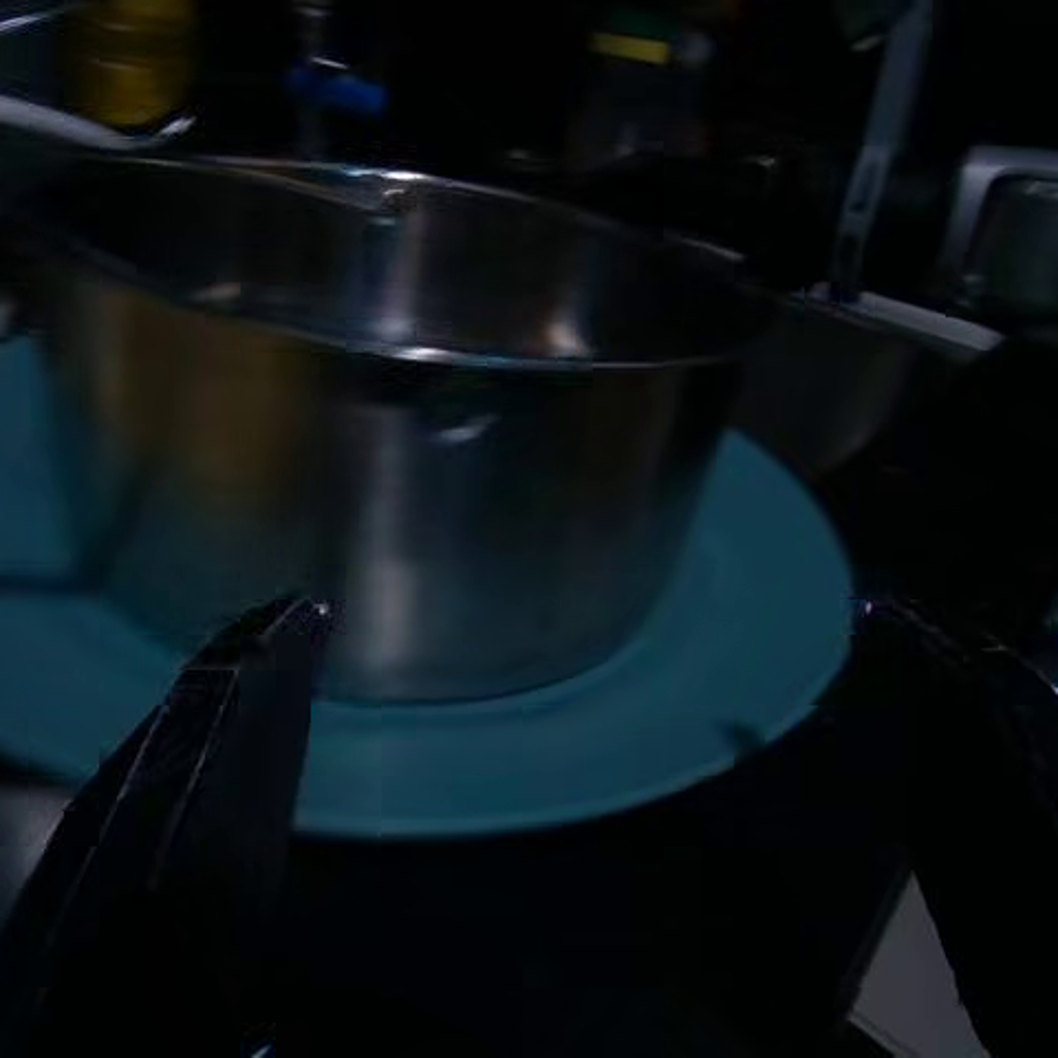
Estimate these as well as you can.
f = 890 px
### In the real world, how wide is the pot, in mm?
122 millimetres.

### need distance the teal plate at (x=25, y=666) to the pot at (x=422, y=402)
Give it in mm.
81 millimetres.

